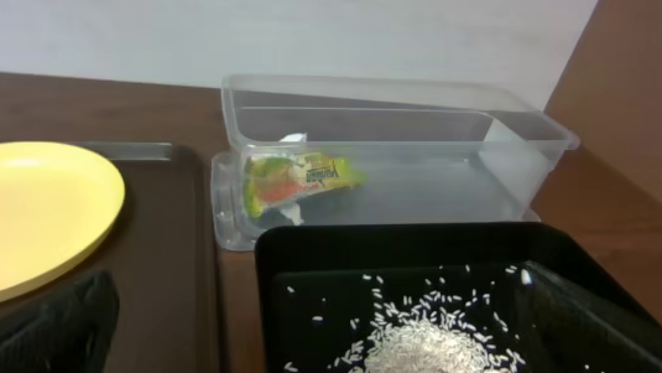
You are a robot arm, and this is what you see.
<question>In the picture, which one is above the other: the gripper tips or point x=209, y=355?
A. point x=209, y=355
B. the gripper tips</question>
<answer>B.</answer>
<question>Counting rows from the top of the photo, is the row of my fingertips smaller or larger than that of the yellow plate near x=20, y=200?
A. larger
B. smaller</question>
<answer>A.</answer>
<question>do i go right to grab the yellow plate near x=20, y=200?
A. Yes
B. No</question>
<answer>B.</answer>
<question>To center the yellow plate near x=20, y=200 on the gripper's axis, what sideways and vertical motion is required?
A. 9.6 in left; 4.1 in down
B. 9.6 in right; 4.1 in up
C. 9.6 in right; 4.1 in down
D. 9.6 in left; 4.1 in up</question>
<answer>A.</answer>
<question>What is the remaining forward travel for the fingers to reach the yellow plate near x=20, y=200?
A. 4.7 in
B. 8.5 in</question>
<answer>B.</answer>
